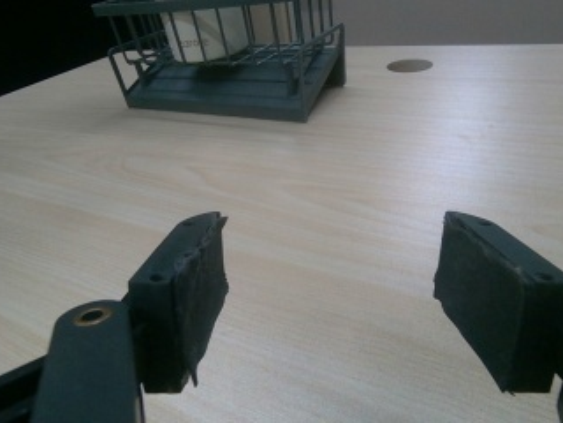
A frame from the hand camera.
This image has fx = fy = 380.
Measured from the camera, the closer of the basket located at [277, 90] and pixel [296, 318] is pixel [296, 318].
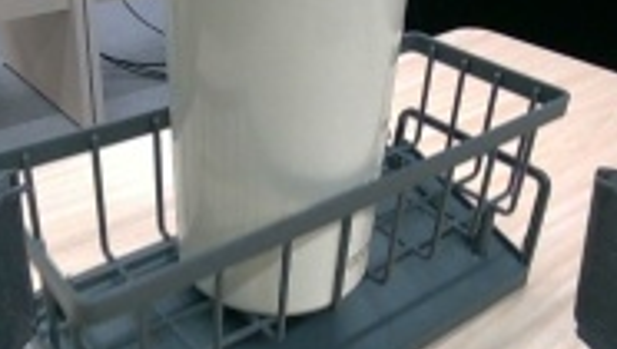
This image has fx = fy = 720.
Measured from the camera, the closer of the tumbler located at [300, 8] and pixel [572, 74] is the tumbler located at [300, 8].
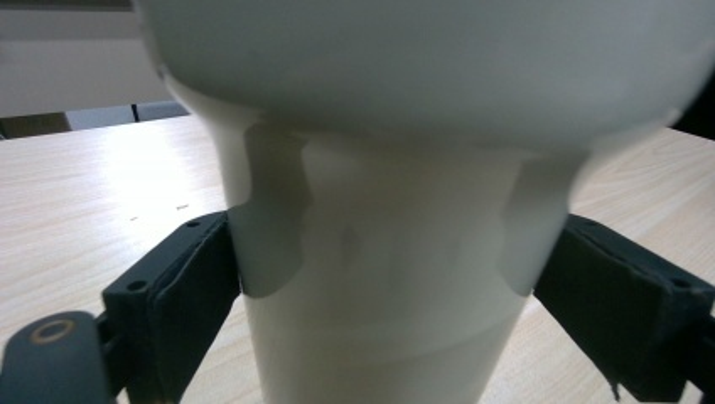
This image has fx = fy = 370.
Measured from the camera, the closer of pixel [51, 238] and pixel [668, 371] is pixel [668, 371].
